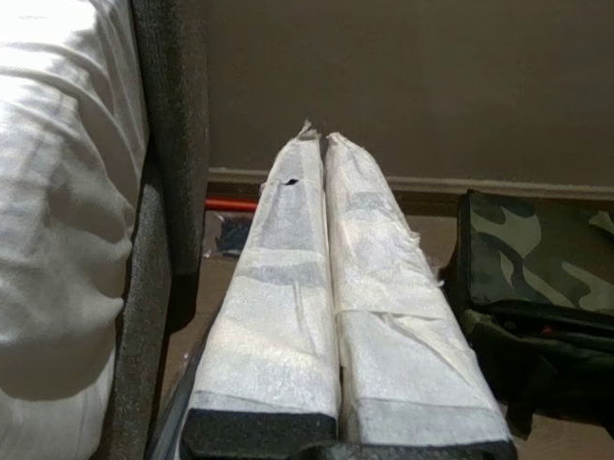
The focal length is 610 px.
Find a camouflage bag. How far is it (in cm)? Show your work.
Position in the image: (584, 287)
Edge pixels: (570, 417), (607, 213)
Apparent span = sqrt((607 - 570)**2 + (417 - 213)**2) = 207 px
True span ~ 27.9 cm
Distance from the camera = focal length * true span / apparent span = 610 * 27.9 / 207 = 82.2 cm
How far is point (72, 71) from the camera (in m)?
0.401
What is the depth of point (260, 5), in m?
0.819
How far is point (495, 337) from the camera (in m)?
0.753
